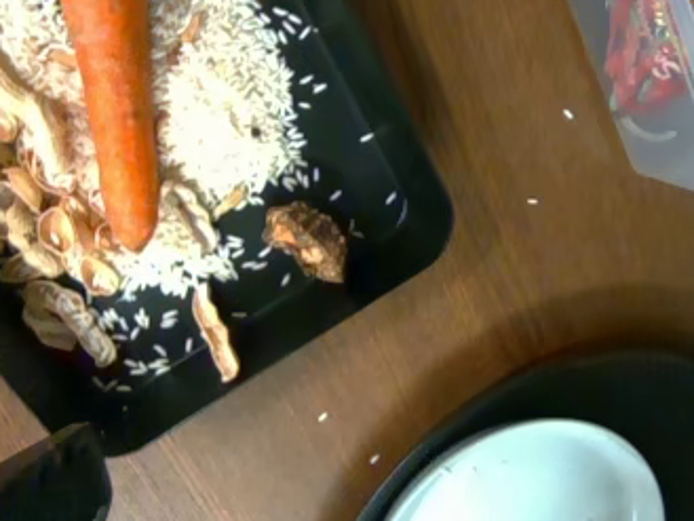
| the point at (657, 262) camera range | 38 centimetres. |
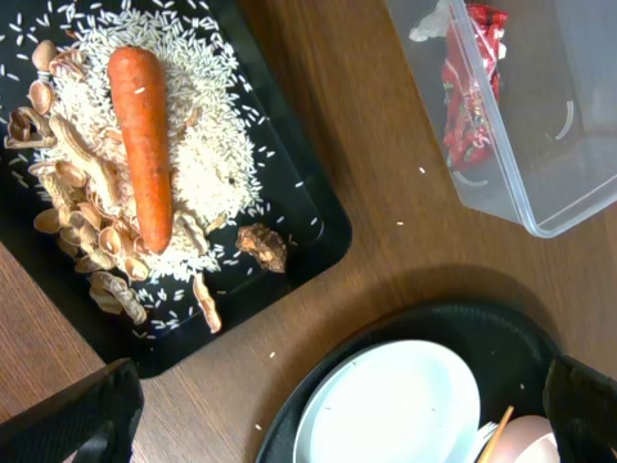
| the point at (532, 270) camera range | 41 centimetres. |
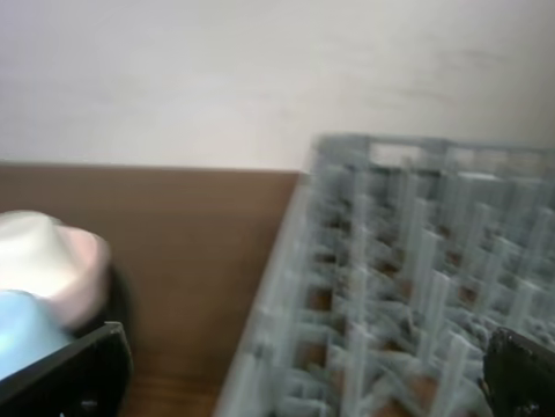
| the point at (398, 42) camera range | 52 centimetres. |
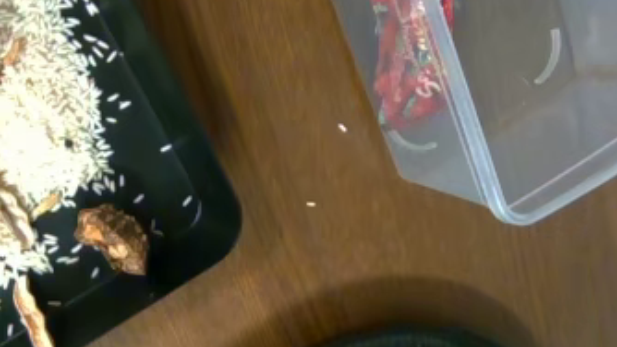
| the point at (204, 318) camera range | 34 centimetres. |
